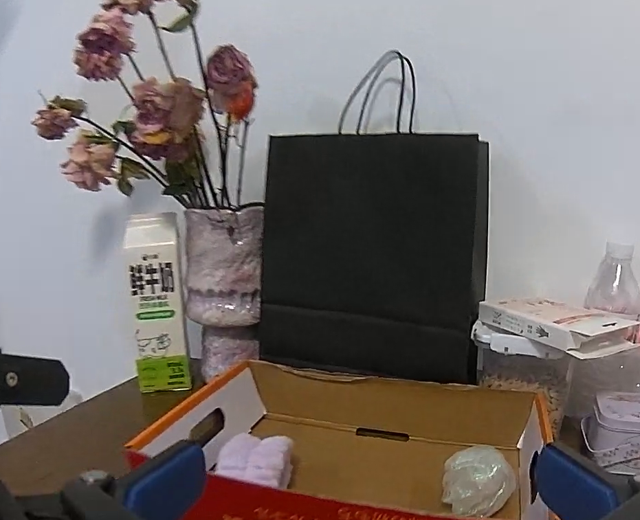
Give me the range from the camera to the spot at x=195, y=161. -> Looks like 23.4 in.
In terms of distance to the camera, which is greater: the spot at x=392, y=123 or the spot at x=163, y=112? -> Farther: the spot at x=392, y=123
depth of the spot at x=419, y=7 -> Close to 23.1 in.
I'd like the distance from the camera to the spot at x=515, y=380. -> The spot at x=515, y=380 sits about 19.5 in away.
